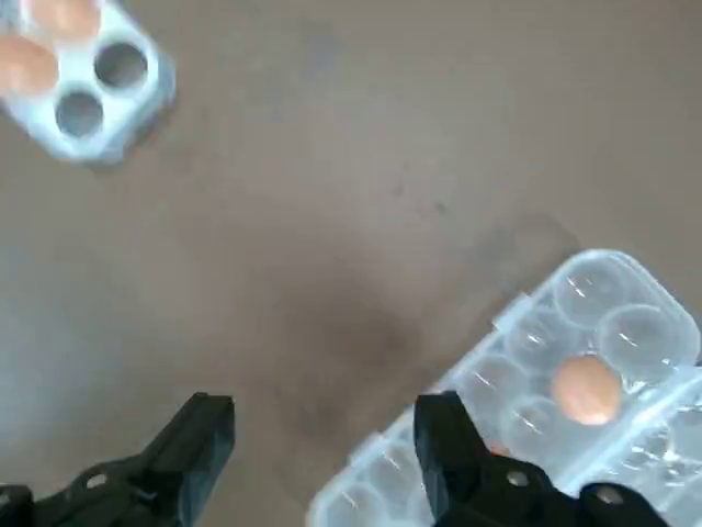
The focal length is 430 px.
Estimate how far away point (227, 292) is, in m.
0.338
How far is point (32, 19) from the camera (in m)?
0.287
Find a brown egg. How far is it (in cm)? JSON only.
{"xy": [586, 389], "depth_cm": 28.3}
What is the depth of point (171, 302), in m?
0.341
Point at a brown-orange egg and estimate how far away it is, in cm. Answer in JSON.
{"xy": [71, 21], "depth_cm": 27.8}
